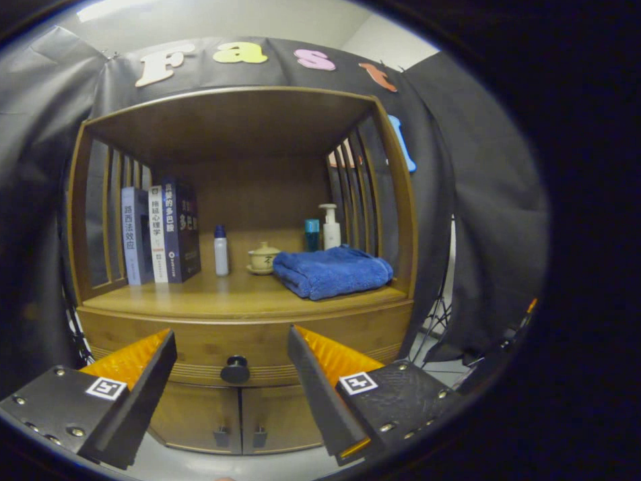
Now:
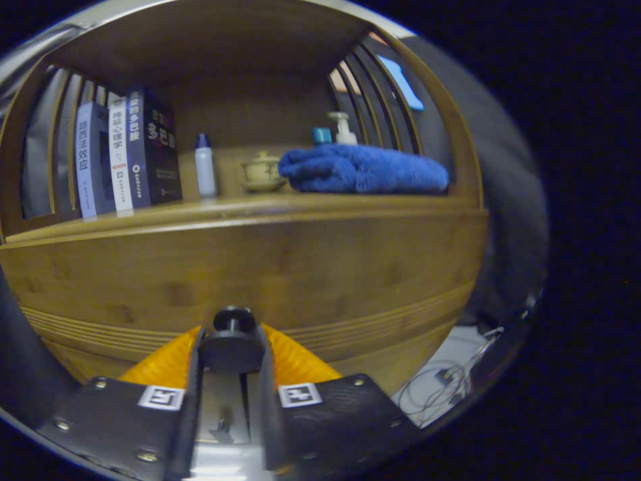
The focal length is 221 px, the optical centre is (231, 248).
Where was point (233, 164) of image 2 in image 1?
[243, 246]
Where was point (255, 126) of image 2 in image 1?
[261, 212]
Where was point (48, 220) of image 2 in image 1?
[107, 288]
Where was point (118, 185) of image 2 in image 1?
[157, 264]
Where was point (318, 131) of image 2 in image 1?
[309, 222]
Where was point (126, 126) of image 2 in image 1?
[163, 216]
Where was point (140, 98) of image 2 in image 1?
[173, 191]
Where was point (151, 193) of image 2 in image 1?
[182, 274]
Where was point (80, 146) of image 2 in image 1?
[127, 229]
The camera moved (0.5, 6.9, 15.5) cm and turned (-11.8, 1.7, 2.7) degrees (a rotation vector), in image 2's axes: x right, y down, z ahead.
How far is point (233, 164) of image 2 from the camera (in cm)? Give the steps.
Same point in image 1: (243, 246)
Lens distortion: too large to triangulate
Depth ≈ 44.1 cm
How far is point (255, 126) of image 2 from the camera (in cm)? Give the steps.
Same point in image 1: (261, 212)
Lens distortion: too large to triangulate
Depth ≈ 41.4 cm
